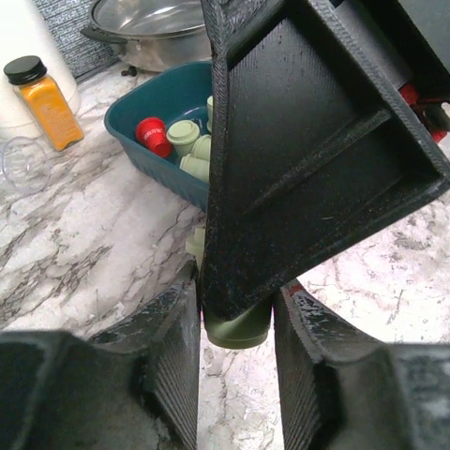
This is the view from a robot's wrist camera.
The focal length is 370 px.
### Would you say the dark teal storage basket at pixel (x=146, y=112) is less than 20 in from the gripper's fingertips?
yep

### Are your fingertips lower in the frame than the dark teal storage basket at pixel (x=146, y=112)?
yep

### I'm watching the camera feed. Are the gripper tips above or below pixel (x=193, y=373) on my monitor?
above

